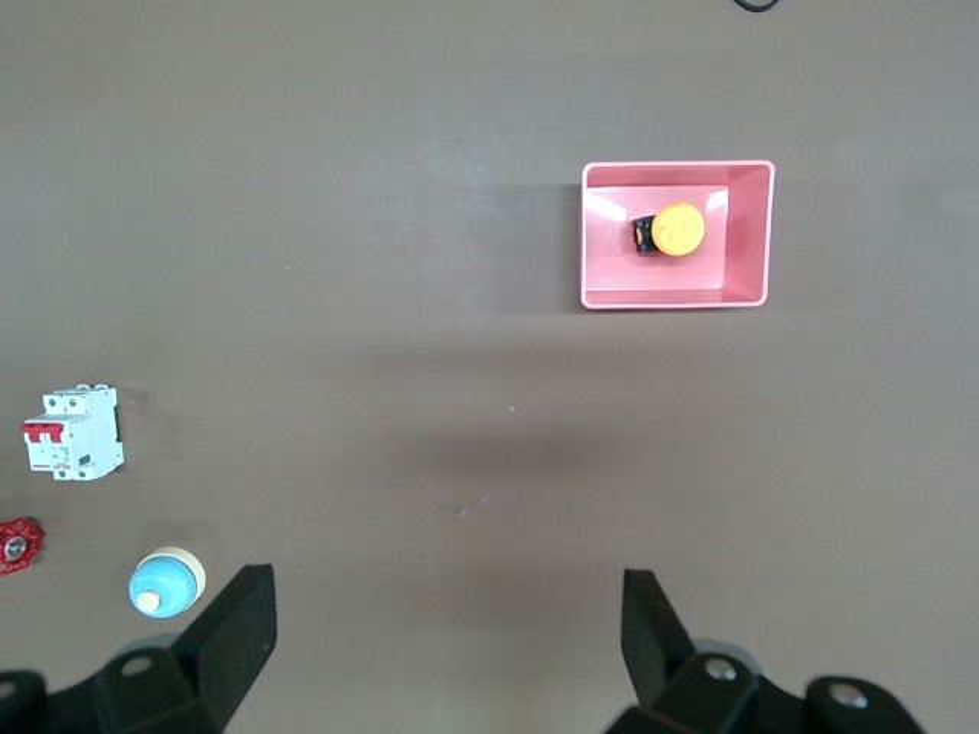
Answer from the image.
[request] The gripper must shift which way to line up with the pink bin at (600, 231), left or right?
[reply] Right
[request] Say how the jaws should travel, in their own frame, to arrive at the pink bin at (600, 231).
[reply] 10.7 centimeters right / 13.8 centimeters up / 36.8 centimeters forward
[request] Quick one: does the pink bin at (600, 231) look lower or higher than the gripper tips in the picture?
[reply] Higher
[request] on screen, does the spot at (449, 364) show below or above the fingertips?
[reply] Above
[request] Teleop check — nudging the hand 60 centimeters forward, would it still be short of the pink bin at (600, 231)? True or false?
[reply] False
